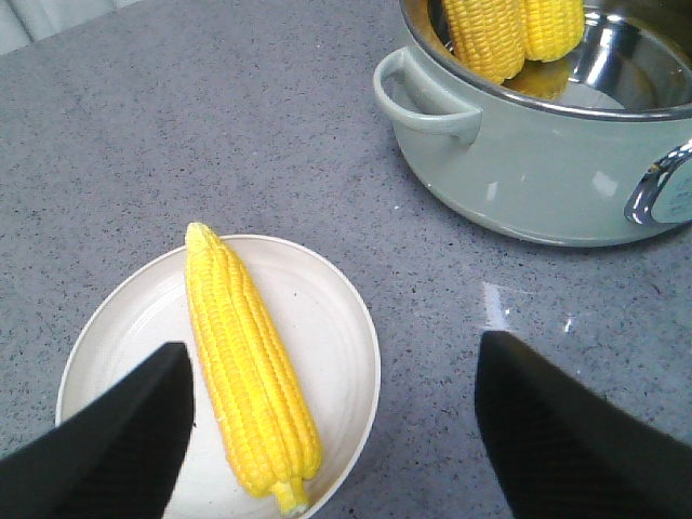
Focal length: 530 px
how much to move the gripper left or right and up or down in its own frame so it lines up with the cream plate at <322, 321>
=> left 0.6 centimeters; down 11.3 centimeters
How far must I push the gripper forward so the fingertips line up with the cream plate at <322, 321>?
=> 21.0 centimeters
